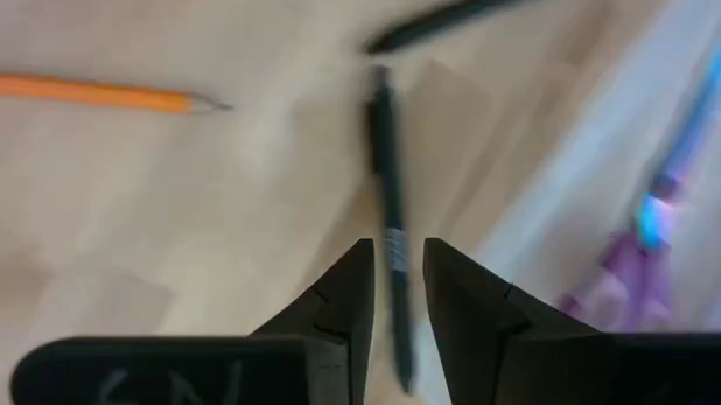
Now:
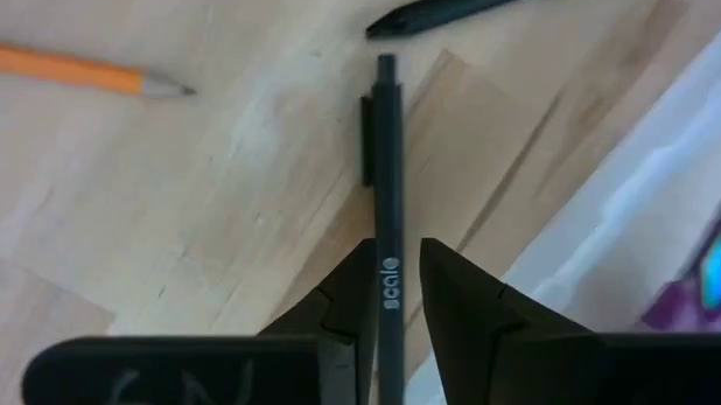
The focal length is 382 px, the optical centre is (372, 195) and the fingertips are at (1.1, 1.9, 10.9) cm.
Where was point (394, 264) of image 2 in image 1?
[399, 234]
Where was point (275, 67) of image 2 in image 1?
[293, 82]
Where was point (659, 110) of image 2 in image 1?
[599, 97]
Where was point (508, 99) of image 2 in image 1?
[481, 95]
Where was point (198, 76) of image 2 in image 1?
[232, 93]
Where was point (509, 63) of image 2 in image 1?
[482, 65]
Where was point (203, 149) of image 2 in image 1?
[238, 155]
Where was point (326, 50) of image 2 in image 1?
[334, 67]
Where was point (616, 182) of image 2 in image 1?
[568, 157]
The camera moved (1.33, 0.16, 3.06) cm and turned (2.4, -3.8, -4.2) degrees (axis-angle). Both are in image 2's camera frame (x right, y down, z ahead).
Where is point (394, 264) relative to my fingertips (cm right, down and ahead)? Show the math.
In image 1: (399, 234)
Lens distortion: small
With the camera's turn undone = (399, 234) rotated by (-2.4, 3.8, 4.2) degrees = (421, 253)
Parallax in x = 421 − 394 = 27 px
Pixels from centre = 421 − 372 = 49 px
Depth = (focal length × move right − pixels from centre × move ahead) ÷ parallax = (382 × 1.33 − 49 × 3.06) ÷ 27 = (508.06 − 149.94) ÷ 27 = 358.12 ÷ 27 = 13.3 cm
Right of the camera = (x − centre x) × depth ÷ focal length = (394 − 372) × 13.3 ÷ 382 = 0.8 cm
Down from the camera = (y − centre y) × depth ÷ focal length = (264 − 195) × 13.3 ÷ 382 = 2.4 cm
From the fingertips = (right, down, depth) − fingertips = (0.8, 2.4, 13.3) − (1.1, 1.9, 10.9) = (-0.3, 0.5, 2.4) cm
Between the fingers? no
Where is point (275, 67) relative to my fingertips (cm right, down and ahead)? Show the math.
In image 1: (293, 82)
Lens distortion: small
With the camera's turn undone = (293, 82) rotated by (-2.4, 3.8, 4.2) degrees = (328, 96)
Parallax in x = 328 − 275 = 53 px
Pixels from centre = 328 − 372 = -44 px
Depth = (focal length × move right − pixels from centre × move ahead) ÷ parallax = (382 × 1.33 − (-44) × 3.06) ÷ 53 = (508.06 − (-134.64)) ÷ 53 = 642.7 ÷ 53 = 12.1 cm
Right of the camera = (x − centre x) × depth ÷ focal length = (275 − 372) × 12.1 ÷ 382 = -3.1 cm
Down from the camera = (y − centre y) × depth ÷ focal length = (67 − 195) × 12.1 ÷ 382 = -4.1 cm
From the fingertips = (right, down, depth) − fingertips = (-3.1, -4.1, 12.1) − (1.1, 1.9, 10.9) = (-4.2, -6.0, 1.2) cm
Between the fingers? no
